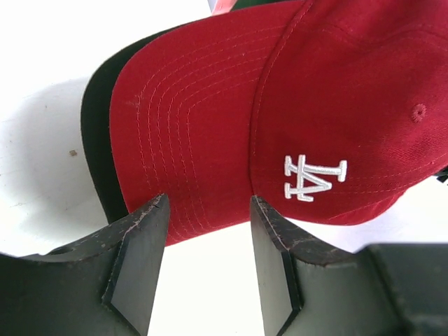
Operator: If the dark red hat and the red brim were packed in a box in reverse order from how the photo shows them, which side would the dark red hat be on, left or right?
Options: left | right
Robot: left
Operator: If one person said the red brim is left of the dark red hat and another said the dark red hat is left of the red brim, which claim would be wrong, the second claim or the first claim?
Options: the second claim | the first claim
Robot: the second claim
